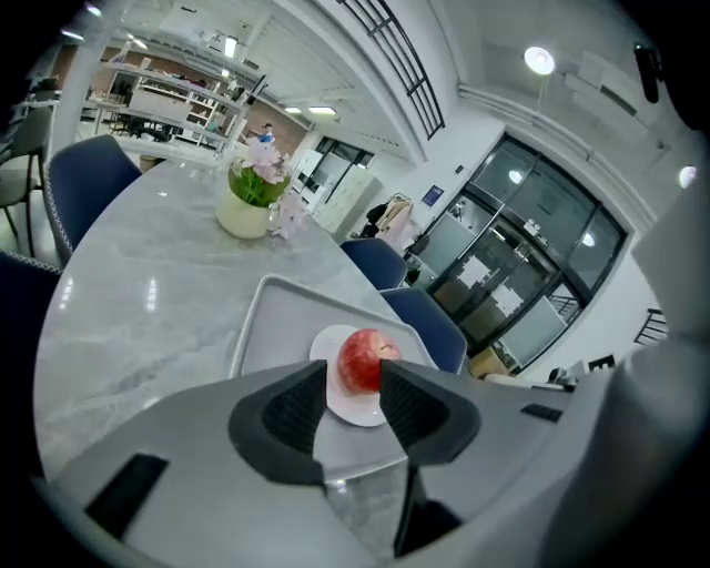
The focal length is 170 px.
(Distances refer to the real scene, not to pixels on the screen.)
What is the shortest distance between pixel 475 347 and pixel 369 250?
3.492m

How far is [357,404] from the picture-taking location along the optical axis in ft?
0.643

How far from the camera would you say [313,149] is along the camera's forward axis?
4.815 meters

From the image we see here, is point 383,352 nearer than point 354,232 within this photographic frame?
Yes

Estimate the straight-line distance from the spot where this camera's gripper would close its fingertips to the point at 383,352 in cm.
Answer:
8.3

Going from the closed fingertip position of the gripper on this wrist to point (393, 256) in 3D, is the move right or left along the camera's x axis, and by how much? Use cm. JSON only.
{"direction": "right", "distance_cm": 20.7}

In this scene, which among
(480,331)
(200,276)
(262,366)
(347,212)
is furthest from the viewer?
(347,212)

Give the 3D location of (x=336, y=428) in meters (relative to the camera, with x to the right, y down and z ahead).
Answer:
(-0.020, 0.166, 0.157)

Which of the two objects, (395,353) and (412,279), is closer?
(395,353)

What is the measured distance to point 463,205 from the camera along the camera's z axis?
303.0cm

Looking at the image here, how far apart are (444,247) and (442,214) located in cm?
73.0

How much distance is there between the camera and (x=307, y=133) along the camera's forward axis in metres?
4.833

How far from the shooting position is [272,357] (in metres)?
0.182

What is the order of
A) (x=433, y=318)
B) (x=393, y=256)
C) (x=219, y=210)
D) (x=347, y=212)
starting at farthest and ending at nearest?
(x=347, y=212), (x=393, y=256), (x=433, y=318), (x=219, y=210)

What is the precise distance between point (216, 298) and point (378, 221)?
342.5 centimetres

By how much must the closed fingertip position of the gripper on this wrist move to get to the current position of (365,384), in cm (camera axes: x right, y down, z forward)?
(0.5, 5.8, 6.0)

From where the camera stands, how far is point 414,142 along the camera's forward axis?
269.8cm

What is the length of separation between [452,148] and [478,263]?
2.606 metres

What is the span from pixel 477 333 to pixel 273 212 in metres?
3.942

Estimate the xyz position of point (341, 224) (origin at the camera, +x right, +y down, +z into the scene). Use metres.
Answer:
(-0.318, -1.441, 3.929)

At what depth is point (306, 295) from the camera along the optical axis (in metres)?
0.300

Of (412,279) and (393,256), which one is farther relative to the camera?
(412,279)

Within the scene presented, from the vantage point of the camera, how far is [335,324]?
297 millimetres

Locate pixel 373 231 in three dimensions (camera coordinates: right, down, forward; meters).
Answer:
(0.405, -1.126, 3.474)

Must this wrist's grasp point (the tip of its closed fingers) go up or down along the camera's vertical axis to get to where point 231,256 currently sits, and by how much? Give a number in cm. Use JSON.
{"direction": "up", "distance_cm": 10.5}

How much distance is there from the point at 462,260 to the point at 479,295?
81.2 cm

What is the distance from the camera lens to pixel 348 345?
194 millimetres
